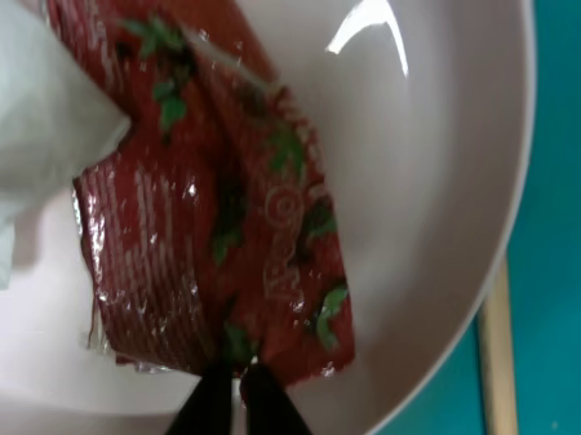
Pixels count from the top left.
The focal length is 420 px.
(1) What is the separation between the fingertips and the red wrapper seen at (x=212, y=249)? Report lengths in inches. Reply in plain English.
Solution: Straight-line range from the fingertips to the red wrapper seen at (x=212, y=249): 1.2 inches.
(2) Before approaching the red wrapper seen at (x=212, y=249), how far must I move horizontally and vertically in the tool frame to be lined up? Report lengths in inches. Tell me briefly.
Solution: Go 0.2 inches to the left and 1.2 inches up.
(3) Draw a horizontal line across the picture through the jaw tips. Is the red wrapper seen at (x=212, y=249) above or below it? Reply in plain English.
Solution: In the picture, the red wrapper seen at (x=212, y=249) is above the jaw tips.
